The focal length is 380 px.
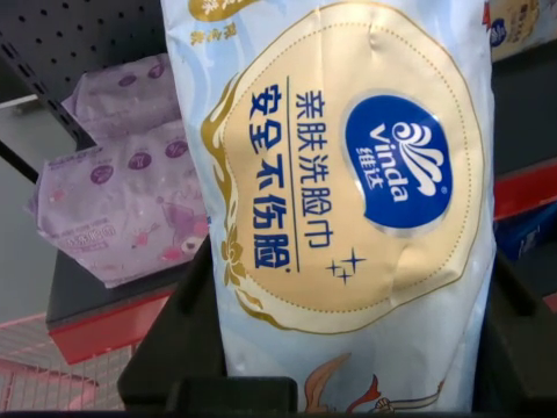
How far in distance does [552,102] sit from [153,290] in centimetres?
45.9

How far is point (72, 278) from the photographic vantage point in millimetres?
403

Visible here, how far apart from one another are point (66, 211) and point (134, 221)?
5.0 centimetres

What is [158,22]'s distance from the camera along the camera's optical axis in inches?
19.46

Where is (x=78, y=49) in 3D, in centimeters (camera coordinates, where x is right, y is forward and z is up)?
(-24.3, 49.7, 19.5)

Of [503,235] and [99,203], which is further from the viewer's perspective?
[503,235]

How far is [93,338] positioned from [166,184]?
0.181m

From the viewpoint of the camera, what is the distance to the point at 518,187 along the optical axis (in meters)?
0.357

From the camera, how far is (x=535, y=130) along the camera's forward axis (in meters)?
0.380

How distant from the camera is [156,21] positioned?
49.1 centimetres

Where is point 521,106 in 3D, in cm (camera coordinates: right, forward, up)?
(26.9, 40.6, 11.4)

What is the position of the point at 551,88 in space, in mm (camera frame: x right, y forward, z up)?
(311, 413, 137)

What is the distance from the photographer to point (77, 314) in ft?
1.228

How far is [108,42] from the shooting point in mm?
498

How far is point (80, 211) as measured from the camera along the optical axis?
1.002ft

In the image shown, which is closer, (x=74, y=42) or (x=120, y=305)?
(x=120, y=305)

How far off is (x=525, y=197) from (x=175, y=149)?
331mm

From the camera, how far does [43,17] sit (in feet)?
1.541

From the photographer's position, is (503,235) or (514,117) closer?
(514,117)

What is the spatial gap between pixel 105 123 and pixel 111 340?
0.210 metres

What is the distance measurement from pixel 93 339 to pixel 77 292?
1.92 inches
